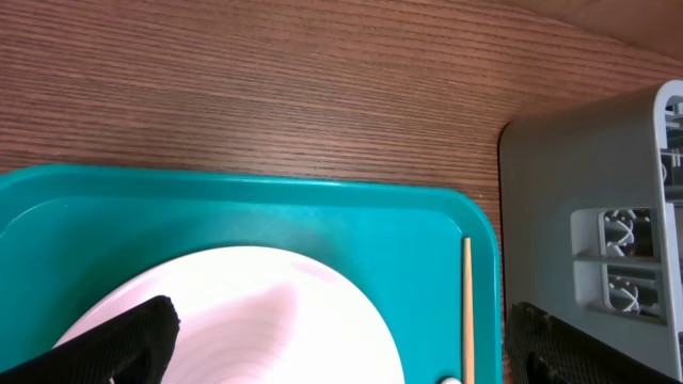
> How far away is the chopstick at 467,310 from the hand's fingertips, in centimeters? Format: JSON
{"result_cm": 18.2}
